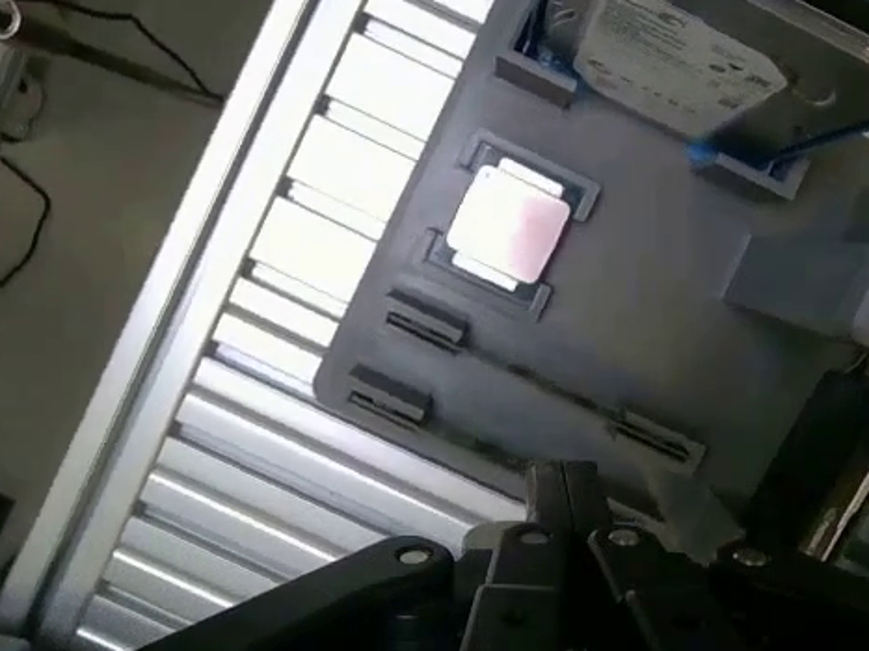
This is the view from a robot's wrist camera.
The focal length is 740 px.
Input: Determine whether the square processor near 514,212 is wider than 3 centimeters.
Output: Yes.
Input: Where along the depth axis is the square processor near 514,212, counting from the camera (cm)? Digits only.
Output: 30.1
